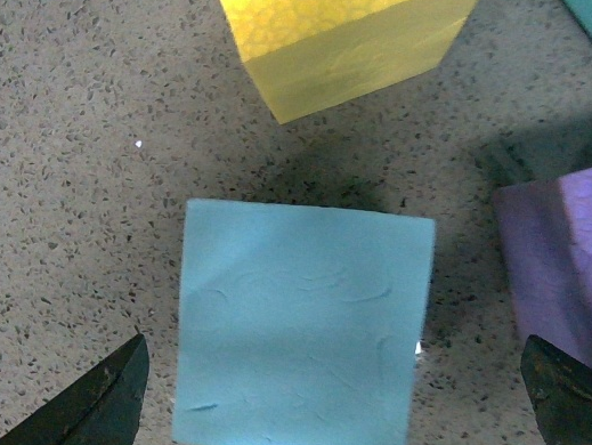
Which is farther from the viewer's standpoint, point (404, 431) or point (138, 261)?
point (138, 261)

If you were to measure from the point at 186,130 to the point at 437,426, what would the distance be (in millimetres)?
135

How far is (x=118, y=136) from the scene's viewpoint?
0.539 ft

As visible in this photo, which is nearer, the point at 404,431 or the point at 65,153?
the point at 404,431

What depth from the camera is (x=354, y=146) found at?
0.156 meters

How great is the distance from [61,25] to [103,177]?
0.189 feet

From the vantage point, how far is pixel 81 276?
0.165 meters

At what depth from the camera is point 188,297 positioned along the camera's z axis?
102 mm

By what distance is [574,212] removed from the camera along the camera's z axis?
0.096m

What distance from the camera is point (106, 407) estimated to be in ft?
0.265

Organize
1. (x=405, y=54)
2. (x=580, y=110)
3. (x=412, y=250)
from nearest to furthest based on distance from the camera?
(x=412, y=250)
(x=405, y=54)
(x=580, y=110)

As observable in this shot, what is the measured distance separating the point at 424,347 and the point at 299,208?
0.267 ft

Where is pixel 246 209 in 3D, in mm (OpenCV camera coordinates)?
(-11, -3, 101)

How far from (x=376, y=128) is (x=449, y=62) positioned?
32 mm

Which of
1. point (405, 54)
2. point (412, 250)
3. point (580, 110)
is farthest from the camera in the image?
point (580, 110)

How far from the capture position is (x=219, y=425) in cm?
10.2

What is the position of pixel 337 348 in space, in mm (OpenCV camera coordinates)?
(9, 28, 99)

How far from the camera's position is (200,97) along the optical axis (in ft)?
0.531

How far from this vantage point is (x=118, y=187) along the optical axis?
0.164 meters

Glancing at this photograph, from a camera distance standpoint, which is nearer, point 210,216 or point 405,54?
point 210,216

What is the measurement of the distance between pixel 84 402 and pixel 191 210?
4.5 cm

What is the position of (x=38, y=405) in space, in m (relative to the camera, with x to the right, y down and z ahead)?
(-0.098, 0.069, 0.166)

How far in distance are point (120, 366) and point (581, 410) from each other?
85mm
